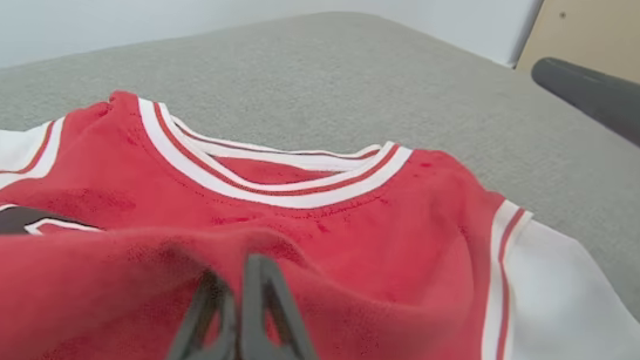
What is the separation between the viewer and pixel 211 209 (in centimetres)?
26.9

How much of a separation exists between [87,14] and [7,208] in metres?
0.445

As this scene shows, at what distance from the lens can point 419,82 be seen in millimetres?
518

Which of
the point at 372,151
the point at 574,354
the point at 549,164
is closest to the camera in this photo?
the point at 574,354

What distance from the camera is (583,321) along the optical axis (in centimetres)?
29.2

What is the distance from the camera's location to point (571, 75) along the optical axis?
23.7 cm

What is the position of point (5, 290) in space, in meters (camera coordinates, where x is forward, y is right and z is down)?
(0.117, -0.070, 0.024)

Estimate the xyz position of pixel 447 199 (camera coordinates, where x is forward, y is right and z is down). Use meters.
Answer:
(0.319, 0.066, 0.011)

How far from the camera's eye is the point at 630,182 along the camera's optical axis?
1.467 feet

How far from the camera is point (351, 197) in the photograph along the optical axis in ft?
1.005

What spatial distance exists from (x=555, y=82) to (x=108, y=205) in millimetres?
192

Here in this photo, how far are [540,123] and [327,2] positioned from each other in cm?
46.0

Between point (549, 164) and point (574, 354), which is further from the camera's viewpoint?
point (549, 164)

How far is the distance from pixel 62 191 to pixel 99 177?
25 mm

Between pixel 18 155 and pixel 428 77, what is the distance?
37.0 cm

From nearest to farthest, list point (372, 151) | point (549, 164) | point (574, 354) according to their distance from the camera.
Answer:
point (574, 354) < point (372, 151) < point (549, 164)

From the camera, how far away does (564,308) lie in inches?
11.63

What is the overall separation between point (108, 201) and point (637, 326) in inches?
10.65

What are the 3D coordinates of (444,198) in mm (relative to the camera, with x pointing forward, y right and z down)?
(319, 65, 11)

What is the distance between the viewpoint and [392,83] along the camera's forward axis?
499 mm

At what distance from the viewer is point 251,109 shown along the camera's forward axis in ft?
1.298
